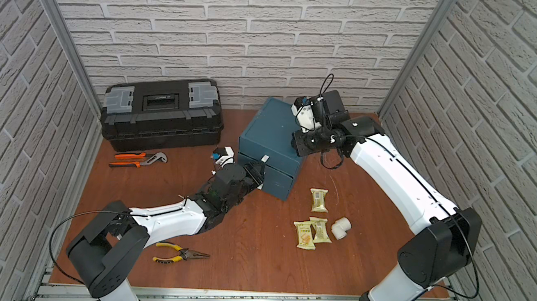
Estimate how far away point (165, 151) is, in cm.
109.8
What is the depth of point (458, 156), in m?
0.861
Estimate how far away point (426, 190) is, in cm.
48.3
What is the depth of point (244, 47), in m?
1.048
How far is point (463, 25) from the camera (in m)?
0.851
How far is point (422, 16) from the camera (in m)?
0.950
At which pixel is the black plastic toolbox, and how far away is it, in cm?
(172, 114), 98.8 cm
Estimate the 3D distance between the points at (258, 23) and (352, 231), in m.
0.726
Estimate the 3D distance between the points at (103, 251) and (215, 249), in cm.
45.8
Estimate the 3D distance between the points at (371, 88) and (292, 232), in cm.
66.5
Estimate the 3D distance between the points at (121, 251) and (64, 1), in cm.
83.2
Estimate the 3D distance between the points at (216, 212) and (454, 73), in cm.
81.6
